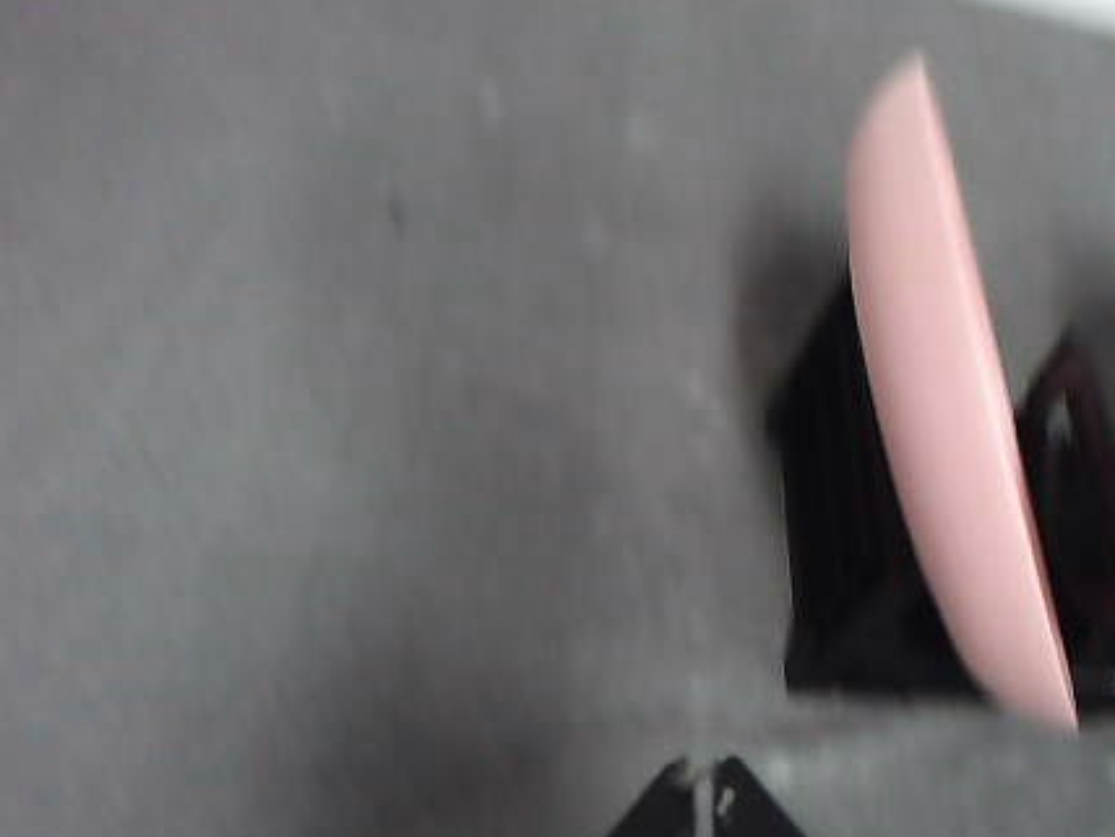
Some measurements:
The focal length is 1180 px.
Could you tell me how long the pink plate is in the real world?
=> About 164 millimeters
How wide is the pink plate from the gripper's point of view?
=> About 34 millimeters
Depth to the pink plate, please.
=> About 284 millimeters
